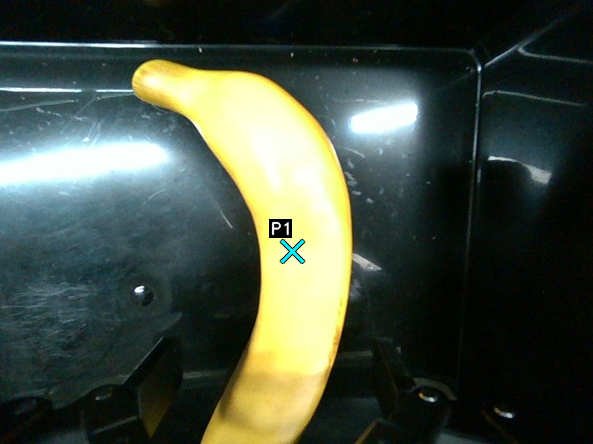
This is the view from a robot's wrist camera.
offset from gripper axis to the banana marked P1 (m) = 0.008 to the right, then 0.057 up
